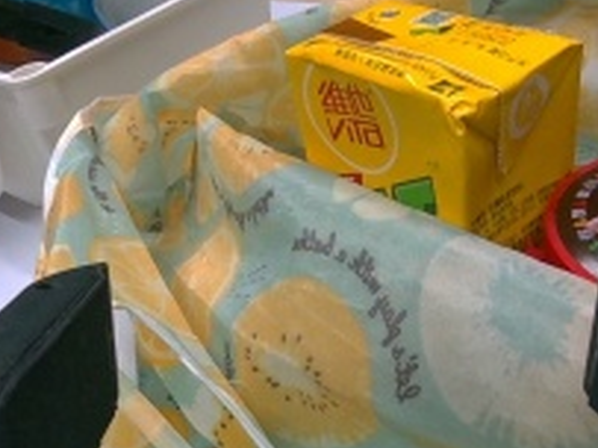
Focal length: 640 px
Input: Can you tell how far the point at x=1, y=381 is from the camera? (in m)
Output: 0.063 metres
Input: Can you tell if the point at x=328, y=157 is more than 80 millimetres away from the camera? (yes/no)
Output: Yes
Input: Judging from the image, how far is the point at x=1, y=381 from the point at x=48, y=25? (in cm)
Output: 30.3 centimetres
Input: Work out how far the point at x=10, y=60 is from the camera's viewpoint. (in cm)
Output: 37.9 centimetres
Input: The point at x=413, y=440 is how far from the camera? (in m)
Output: 0.138 metres
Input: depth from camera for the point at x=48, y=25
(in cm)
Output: 32.7 centimetres
